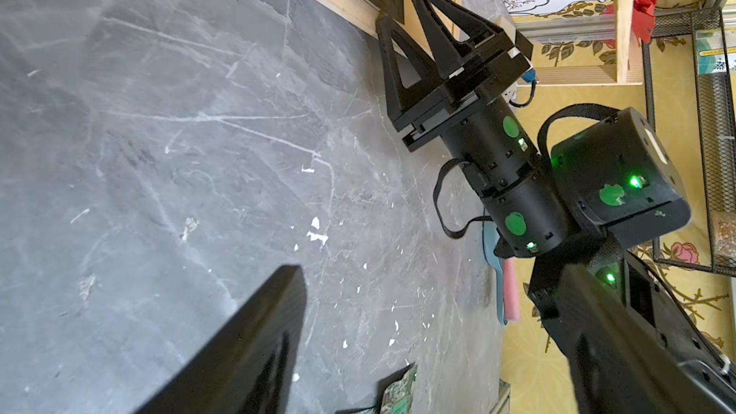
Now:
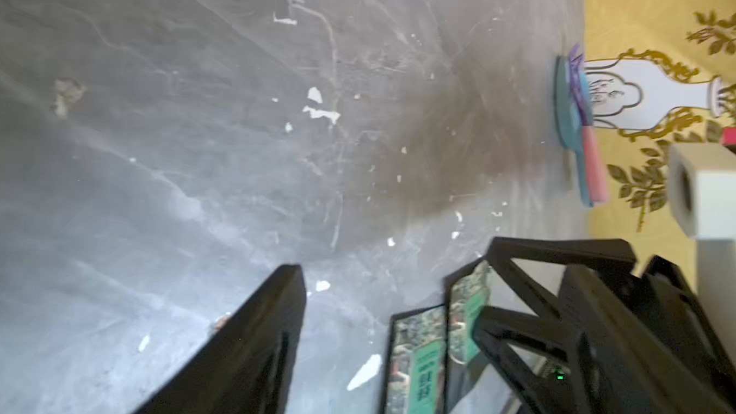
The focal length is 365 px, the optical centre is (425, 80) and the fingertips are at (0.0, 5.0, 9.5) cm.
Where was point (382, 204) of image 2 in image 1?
[344, 311]
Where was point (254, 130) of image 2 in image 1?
[276, 250]
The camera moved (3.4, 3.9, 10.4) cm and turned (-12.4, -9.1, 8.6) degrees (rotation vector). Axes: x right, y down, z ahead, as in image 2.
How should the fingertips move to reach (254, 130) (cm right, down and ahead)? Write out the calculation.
Same point in image 1: (276, 250)
Lens distortion: small
With the camera's turn undone = (276, 250) rotated by (12.4, 9.1, -8.6) degrees = (366, 170)
Disparity in x = 366 - 254 = 112 px
Pixels from centre = 366 - 425 = -59 px
Depth = (focal length × move right - pixels from centre × move ahead) / disparity = (365 × 3.4 - (-59) × 10.4) / 112 = (1241 - (-613.6)) / 112 = 1854.6 / 112 = 16.6 cm
Right of the camera = (x - centre x) × depth / focal length = (254 - 425) × 16.6 / 365 = -7.8 cm
Down from the camera = (y - centre y) × depth / focal length = (130 - 80) × 16.6 / 365 = 2.3 cm
Offset = (right, down, depth) - fingertips = (-7.8, 2.3, 16.6) - (0.0, 5.0, 9.5) = (-7.8, -2.7, 7.1) cm
Between the fingers? no
